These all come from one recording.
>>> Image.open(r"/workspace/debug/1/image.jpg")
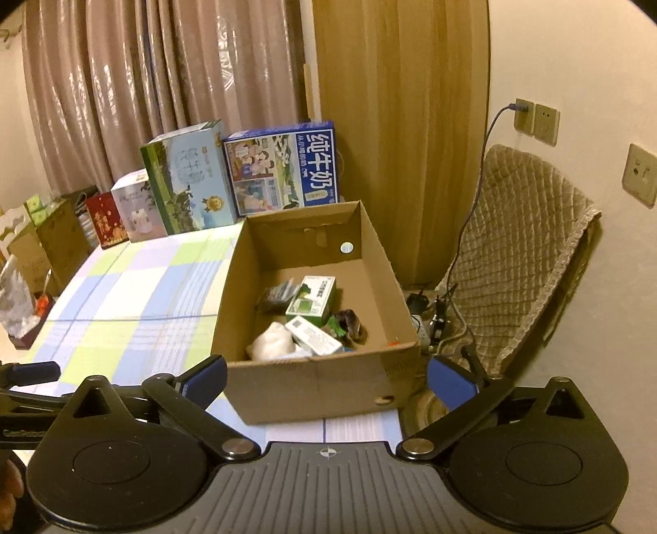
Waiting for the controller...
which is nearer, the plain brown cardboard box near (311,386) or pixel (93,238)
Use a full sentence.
Depth-wise, of the plain brown cardboard box near (311,386) and pixel (93,238), the nearer is the plain brown cardboard box near (311,386).

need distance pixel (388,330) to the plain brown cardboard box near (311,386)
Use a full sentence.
The vector from pixel (388,330) to the plain brown cardboard box near (311,386) has a length of 17.6 centimetres.

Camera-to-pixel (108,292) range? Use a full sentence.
The depth of pixel (108,292) is 61.5 centimetres.

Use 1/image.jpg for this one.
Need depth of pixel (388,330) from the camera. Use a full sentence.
Along the camera's viewing axis, pixel (388,330) is 44.7 centimetres out.

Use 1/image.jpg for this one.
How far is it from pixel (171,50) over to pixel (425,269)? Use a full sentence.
Pixel (171,50) and pixel (425,269) sit about 164.1 centimetres from each other.

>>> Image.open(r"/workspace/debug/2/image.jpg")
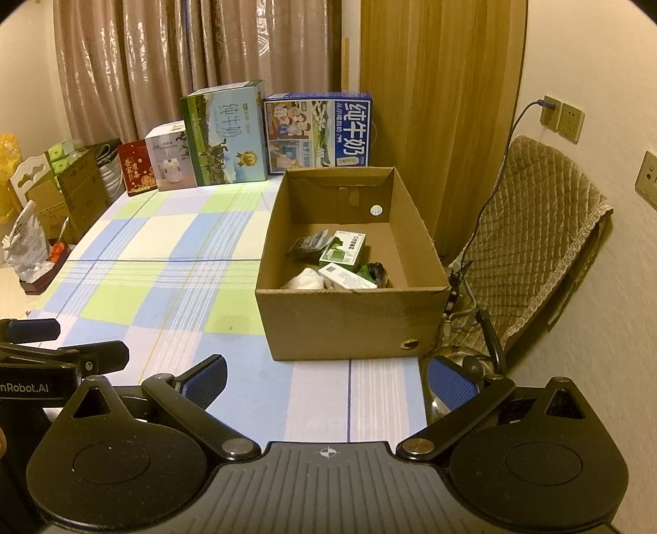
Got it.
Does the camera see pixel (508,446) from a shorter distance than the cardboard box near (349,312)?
yes

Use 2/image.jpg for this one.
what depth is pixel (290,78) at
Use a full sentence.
Seen from the camera, pixel (290,78) lies at a depth of 137.4 centimetres.

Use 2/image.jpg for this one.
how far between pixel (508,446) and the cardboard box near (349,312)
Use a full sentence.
The distance of pixel (508,446) from the cardboard box near (349,312) is about 29.0 centimetres.

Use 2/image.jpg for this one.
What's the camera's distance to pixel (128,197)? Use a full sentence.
In camera coordinates, pixel (128,197) has a depth of 80.4 centimetres.

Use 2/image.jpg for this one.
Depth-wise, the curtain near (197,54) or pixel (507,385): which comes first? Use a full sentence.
The nearer to the camera, of the curtain near (197,54) and pixel (507,385), is pixel (507,385).

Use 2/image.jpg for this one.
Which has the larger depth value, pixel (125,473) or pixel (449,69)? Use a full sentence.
When pixel (125,473) and pixel (449,69) are compared by camera distance, the farther is pixel (449,69).

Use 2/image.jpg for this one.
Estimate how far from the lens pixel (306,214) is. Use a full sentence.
Relative to the camera, pixel (306,214) sits at a depth of 62.9 centimetres.

